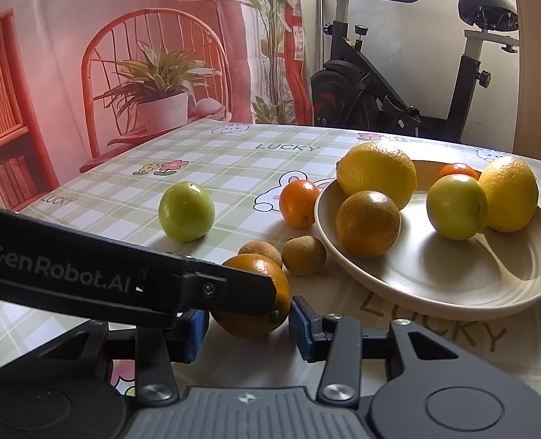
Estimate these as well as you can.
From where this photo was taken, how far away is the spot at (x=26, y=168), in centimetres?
about 50.7 centimetres
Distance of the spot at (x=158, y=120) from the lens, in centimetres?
about 69.6 centimetres
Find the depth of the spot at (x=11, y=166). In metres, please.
about 0.481 metres
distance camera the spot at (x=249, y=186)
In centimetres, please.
about 31.7 centimetres
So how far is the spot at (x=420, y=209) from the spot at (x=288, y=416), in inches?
about 8.9 inches
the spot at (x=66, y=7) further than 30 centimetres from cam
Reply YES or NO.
YES
